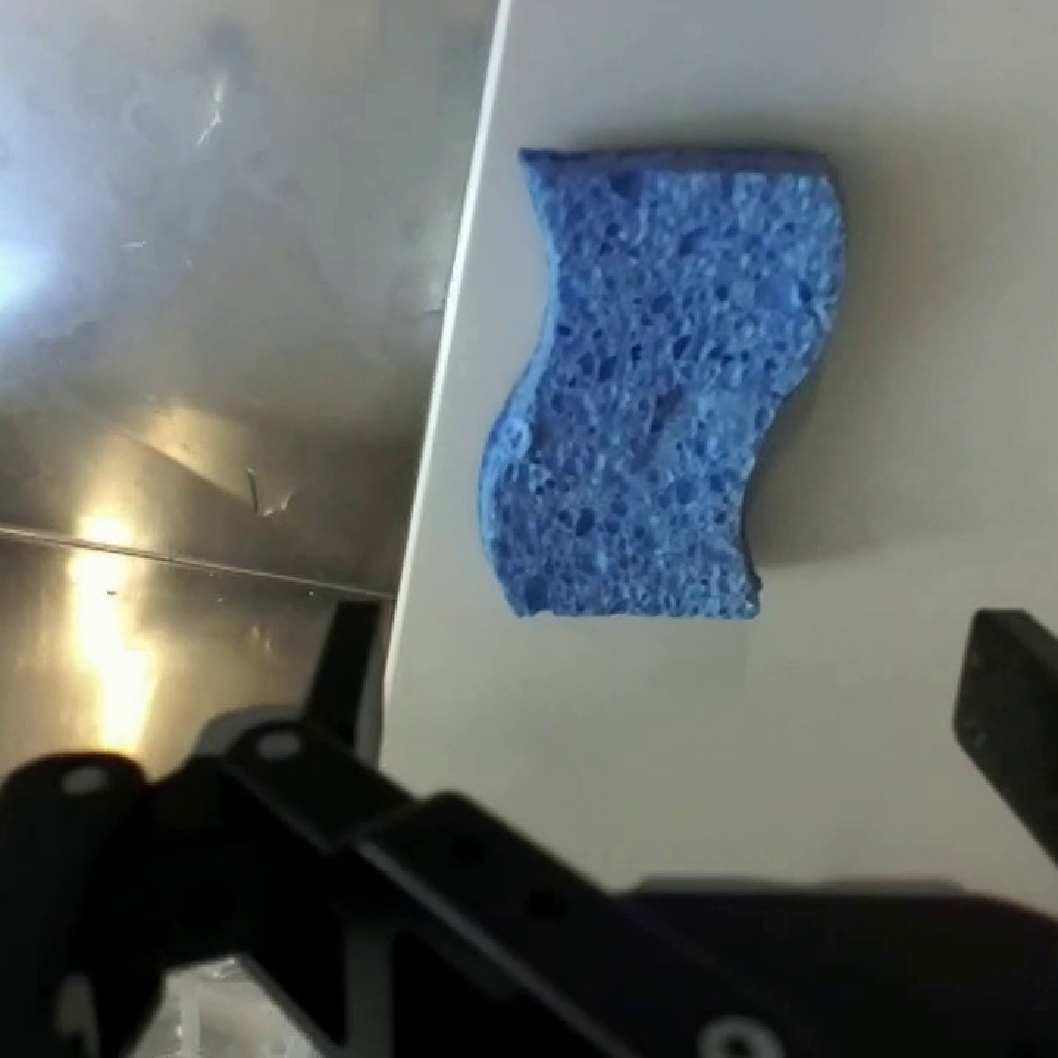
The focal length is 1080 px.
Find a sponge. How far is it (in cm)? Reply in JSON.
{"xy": [667, 384], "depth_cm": 23.8}
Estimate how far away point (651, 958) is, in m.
0.076
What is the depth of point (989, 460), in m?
0.261
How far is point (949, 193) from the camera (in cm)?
23.0
